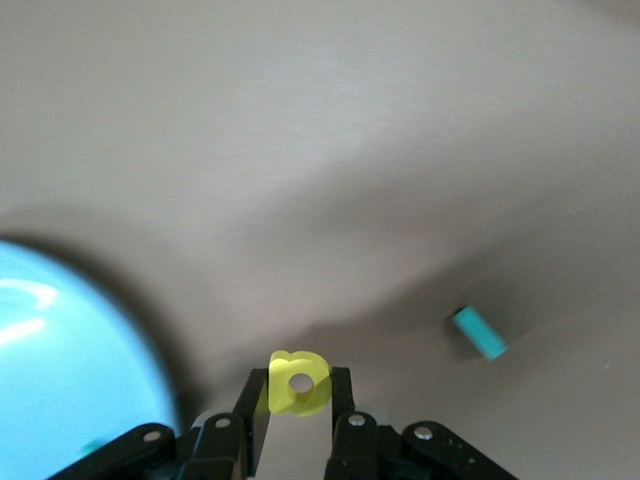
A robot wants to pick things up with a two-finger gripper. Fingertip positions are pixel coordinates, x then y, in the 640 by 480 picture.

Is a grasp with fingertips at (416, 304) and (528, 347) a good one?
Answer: No

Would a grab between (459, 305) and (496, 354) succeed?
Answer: No

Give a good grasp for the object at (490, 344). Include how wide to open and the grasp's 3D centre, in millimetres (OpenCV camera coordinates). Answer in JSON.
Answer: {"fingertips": [[452, 350], [504, 309]], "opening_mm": 31, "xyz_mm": [73, 40, 182]}

